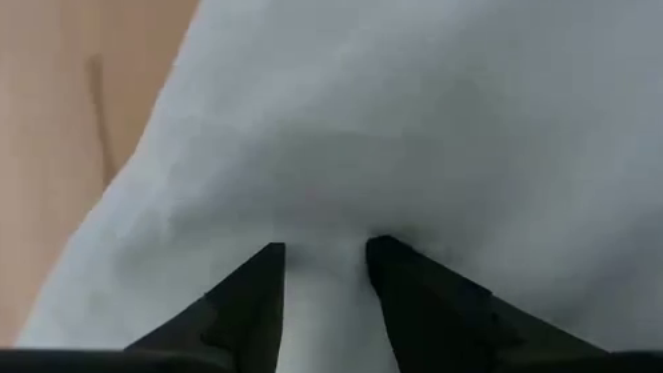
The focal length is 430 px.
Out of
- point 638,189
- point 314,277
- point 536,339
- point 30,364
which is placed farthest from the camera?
point 314,277

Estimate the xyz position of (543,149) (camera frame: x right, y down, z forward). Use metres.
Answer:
(0.041, -0.007, 0.087)

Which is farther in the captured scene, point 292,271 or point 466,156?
point 292,271

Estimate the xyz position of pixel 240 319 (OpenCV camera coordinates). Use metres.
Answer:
(-0.014, 0.020, 0.064)

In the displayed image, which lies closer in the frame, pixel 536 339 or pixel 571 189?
pixel 536 339

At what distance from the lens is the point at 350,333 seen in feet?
0.37

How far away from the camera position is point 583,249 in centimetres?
8.8

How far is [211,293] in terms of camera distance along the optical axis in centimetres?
7.3

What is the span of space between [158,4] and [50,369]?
84 millimetres

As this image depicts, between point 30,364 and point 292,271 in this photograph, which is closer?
point 30,364

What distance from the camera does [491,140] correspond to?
89 mm

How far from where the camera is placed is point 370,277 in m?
0.11

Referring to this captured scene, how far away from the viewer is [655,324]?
88 millimetres

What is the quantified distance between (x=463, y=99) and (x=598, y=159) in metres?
0.03

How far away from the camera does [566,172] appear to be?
0.282 feet

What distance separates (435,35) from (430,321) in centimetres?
5.4

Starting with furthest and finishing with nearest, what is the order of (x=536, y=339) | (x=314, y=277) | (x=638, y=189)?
(x=314, y=277) → (x=638, y=189) → (x=536, y=339)

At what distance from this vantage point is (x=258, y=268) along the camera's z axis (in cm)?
8.6

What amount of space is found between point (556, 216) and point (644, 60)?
3.1 cm

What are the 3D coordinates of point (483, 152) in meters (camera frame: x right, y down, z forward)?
(0.031, -0.007, 0.091)

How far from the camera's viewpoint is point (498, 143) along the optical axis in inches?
3.51
